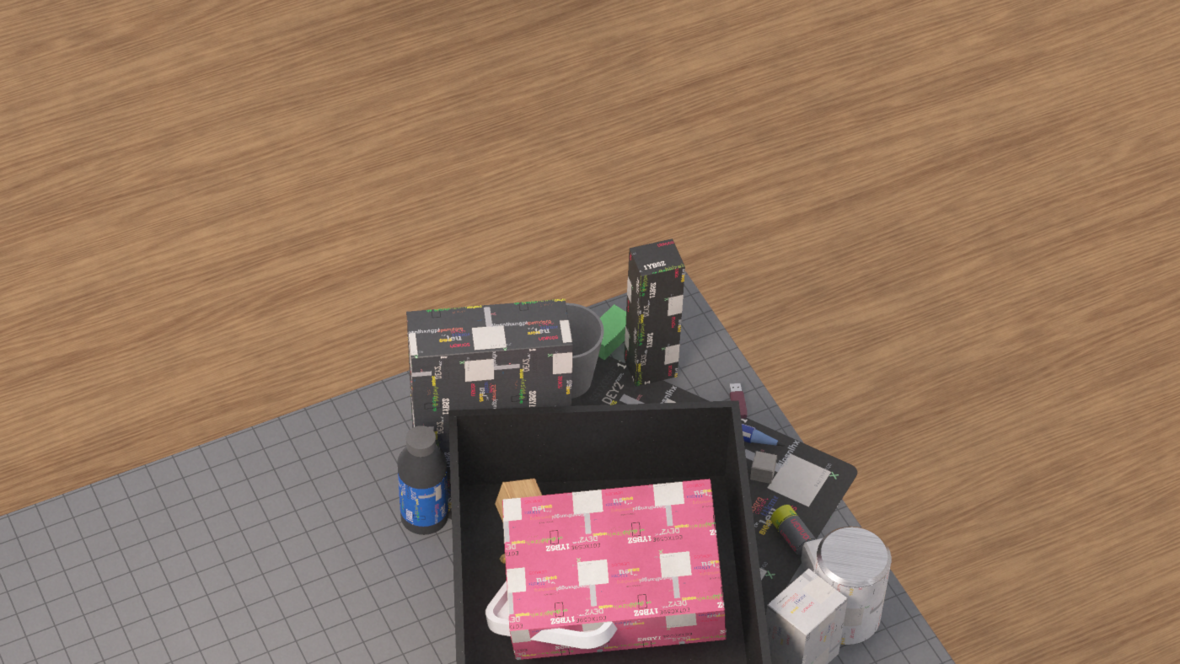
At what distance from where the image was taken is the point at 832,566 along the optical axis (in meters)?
2.554

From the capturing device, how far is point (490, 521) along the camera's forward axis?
2714 mm

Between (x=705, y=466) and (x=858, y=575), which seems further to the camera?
(x=705, y=466)

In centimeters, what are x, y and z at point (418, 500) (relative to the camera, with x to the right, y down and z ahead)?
(-17.6, 17.4, 265.9)

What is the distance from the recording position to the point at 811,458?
2.780 metres

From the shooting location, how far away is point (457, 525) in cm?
256.5

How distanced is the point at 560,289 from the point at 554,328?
1166 millimetres

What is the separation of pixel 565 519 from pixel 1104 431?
129.5 centimetres

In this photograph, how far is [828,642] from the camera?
8.451 ft

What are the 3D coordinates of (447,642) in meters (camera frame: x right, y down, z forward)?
(-0.145, 0.314, 2.619)

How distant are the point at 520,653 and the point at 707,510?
9.17 inches

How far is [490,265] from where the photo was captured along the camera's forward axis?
3.813 meters

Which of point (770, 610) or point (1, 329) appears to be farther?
point (1, 329)

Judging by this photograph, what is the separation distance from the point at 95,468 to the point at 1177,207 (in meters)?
1.653

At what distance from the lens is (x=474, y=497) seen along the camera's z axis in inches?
107.61

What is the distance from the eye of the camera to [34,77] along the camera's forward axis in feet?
13.296

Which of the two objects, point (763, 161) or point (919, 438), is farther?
point (763, 161)
